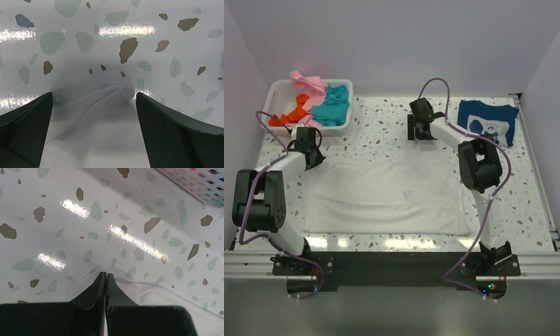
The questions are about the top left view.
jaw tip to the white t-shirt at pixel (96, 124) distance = 0.033 m
